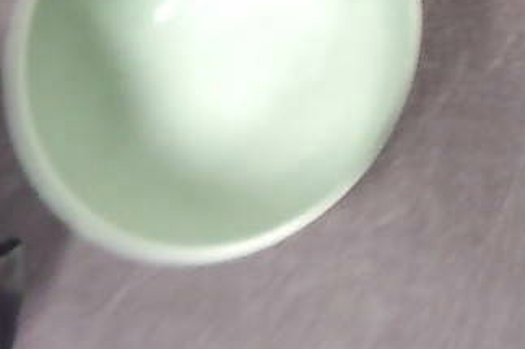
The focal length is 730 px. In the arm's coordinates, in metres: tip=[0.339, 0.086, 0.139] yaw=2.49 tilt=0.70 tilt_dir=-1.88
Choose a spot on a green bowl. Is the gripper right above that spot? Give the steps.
Green bowl: at (213, 43)
Where the gripper would land: (383, 294)
Gap right in the picture ≈ -0.063 m
Gap up in the picture ≈ 0.095 m
Picture right, in the arm's axes = (cos(yaw), sin(yaw)) = (cos(2.49), sin(2.49)) = (-0.795, 0.606)
Picture up, in the arm's axes = (-sin(yaw), cos(yaw)) = (-0.606, -0.795)
Move = gap right × picture right + gap up × picture up = -0.063 × (-0.795, 0.606) + 0.095 × (-0.606, -0.795) = (-0.007, -0.114) m
New position = tip + move = (0.339, 0.086) + (-0.007, -0.114) = (0.332, -0.028) m
Length of the move = √((-0.007)² + (-0.114)²) = 0.114 m
Lined up (within 0.02 m)? 0.114 ≥ 0.02, so no
